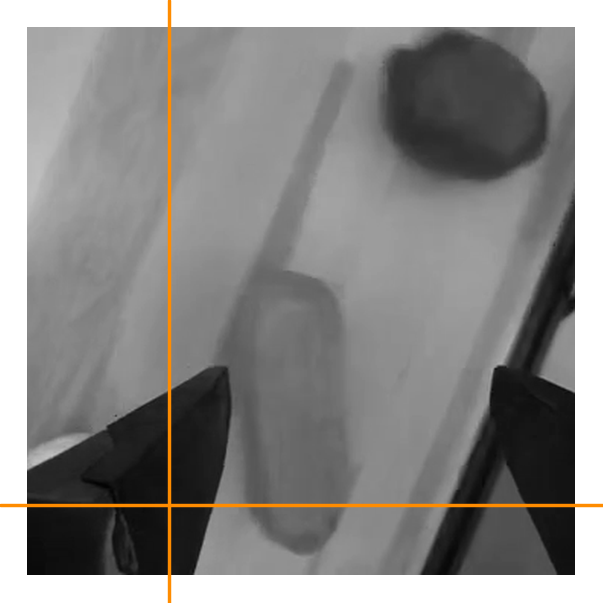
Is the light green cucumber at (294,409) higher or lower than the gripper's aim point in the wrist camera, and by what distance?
Down by 4.8 centimeters
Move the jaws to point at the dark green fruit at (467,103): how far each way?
Right by 4.9 centimeters, up by 6.4 centimeters
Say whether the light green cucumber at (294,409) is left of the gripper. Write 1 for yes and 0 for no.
1
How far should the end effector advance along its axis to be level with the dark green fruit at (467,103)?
Around 11.4 centimeters
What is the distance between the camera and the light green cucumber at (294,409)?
Around 19.2 centimeters
